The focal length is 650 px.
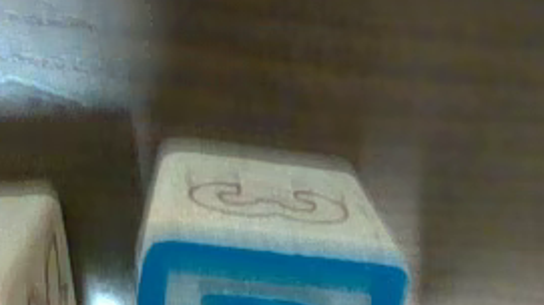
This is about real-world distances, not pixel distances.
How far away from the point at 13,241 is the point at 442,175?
0.212ft

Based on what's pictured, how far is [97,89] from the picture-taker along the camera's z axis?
0.094 m

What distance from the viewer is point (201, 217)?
0.078 meters

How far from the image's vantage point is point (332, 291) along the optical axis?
0.077 m

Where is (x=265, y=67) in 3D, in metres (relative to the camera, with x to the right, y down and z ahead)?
(-0.001, -0.012, 0.096)

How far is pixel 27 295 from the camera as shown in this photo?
0.081m

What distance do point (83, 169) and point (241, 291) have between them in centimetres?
3.6

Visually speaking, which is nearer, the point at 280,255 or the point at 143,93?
the point at 280,255

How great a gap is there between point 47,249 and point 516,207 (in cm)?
7.4

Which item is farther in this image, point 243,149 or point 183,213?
point 243,149

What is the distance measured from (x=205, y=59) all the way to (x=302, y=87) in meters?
0.015

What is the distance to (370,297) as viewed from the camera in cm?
7.7

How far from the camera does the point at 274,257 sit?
0.246 ft

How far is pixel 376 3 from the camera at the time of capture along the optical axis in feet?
0.311

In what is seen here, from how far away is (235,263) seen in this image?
0.075 m

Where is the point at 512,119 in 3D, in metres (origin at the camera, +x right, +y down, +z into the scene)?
(0.037, -0.005, 0.102)

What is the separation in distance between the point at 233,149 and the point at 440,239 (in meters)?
0.037

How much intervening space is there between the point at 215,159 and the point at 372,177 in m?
0.025

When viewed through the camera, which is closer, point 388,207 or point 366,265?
point 366,265

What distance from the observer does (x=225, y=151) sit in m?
0.099

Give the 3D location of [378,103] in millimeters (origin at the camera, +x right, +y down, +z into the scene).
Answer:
(16, -7, 99)
